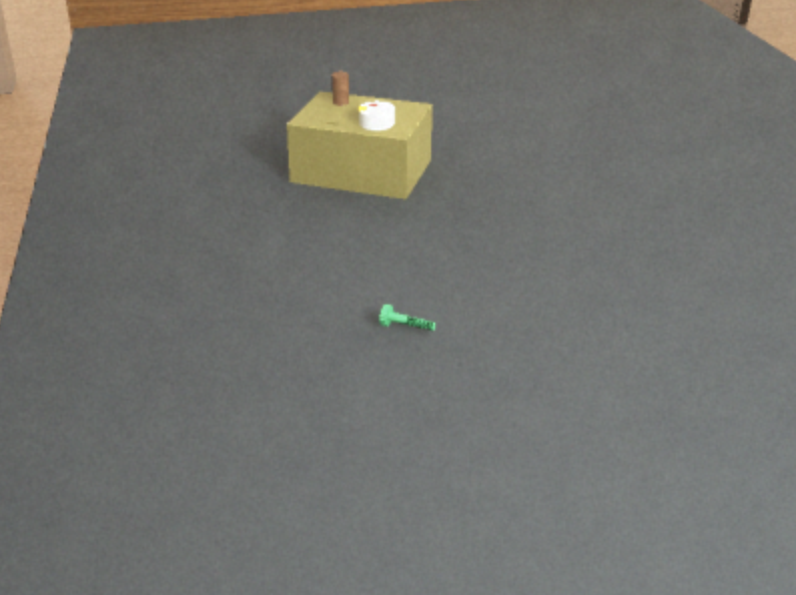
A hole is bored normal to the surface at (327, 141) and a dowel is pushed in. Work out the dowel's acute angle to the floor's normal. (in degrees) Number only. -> 89
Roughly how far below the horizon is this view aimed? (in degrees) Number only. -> 34
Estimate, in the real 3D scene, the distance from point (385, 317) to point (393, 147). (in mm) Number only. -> 190
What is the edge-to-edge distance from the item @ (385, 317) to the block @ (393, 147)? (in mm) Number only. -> 170
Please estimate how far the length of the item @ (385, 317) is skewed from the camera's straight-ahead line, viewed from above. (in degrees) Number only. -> 69
